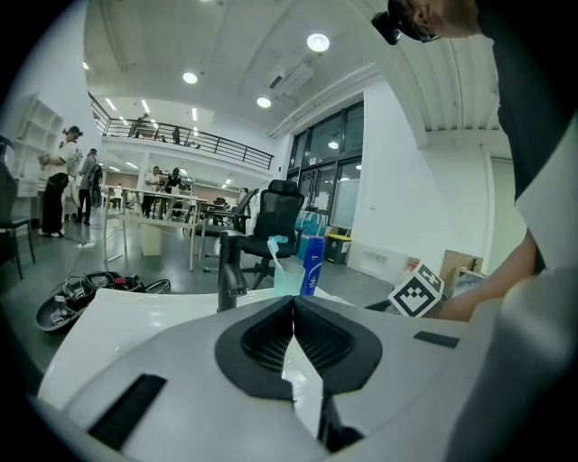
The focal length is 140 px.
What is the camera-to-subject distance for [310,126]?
447.3 centimetres

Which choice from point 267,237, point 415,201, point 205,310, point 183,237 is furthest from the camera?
point 183,237

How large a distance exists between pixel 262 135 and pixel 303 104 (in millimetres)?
2519

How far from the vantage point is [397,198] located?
197.0 cm

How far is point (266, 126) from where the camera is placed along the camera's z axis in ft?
17.342

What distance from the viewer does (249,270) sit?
1.320 meters

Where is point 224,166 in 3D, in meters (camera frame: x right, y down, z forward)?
(-2.515, -2.454, 4.636)

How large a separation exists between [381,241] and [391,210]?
1.875 feet

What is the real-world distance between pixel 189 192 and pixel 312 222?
4859 millimetres

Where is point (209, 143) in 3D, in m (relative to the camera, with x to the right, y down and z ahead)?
(-3.154, -3.376, 4.313)

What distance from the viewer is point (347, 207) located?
3.211 m

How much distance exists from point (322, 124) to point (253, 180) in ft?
12.206

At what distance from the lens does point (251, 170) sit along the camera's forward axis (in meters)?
5.255

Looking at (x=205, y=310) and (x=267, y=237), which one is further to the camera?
(x=267, y=237)

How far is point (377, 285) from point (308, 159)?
14.824ft

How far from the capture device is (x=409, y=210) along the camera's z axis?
1.802m

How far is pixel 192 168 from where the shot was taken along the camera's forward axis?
4531mm

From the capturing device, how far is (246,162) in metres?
5.029

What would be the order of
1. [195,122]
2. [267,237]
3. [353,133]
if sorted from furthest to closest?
[195,122], [353,133], [267,237]

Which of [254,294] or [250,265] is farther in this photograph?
[250,265]

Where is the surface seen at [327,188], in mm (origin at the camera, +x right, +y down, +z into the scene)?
(1079, -1235, 3790)

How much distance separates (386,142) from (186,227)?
11.767ft

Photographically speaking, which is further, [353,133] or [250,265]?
[353,133]
